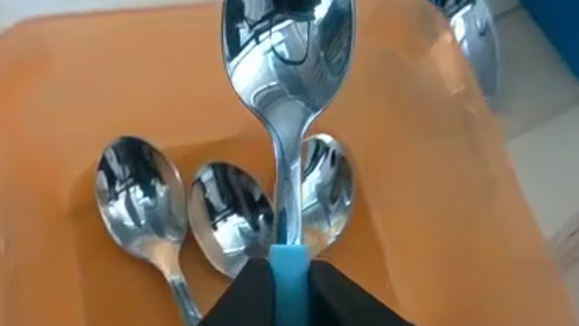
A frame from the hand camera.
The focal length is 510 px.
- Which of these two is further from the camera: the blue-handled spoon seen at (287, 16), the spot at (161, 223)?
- The spot at (161, 223)
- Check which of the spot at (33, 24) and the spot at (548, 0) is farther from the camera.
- The spot at (548, 0)
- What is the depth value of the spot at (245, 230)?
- Approx. 16.1 cm
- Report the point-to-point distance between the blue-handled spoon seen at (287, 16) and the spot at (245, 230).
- Approx. 7.6 cm
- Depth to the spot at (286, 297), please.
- Approx. 9.3 cm
